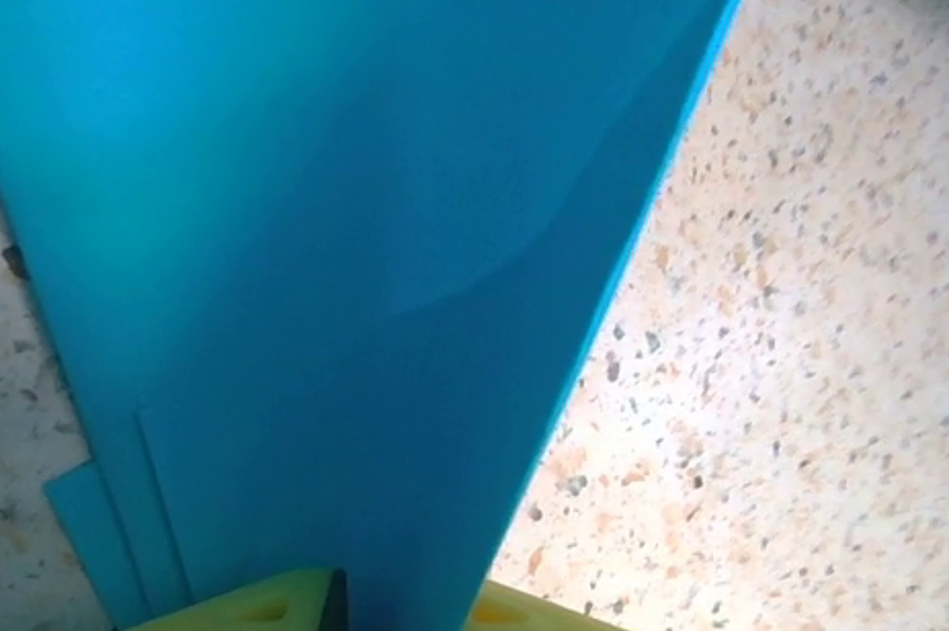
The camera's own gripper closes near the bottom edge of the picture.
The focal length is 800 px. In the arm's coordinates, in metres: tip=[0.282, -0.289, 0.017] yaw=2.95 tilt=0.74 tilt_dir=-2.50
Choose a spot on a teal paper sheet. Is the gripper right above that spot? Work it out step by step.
Teal paper sheet: at (331, 99)
Going straight down, the gripper lands at: (379, 607)
Offset right in the image ≈ -0.007 m
Offset up in the image ≈ 0.060 m
Image right, in the arm's axes = (cos(yaw), sin(yaw)) = (cos(2.95), sin(2.95)) = (-0.982, 0.190)
Image up, in the arm's axes = (-sin(yaw), cos(yaw)) = (-0.190, -0.982)
Move = offset right · image right + offset up · image up = -0.007 · (-0.982, 0.190) + 0.060 · (-0.190, -0.982) = (-0.005, -0.060) m
Target = tip + move = (0.282, -0.289) + (-0.005, -0.060) = (0.277, -0.349) m
Distance to move = √((-0.005)² + (-0.060)²) = 0.060 m
Lined up (within 0.02 m)? 0.060 ≥ 0.02, so no
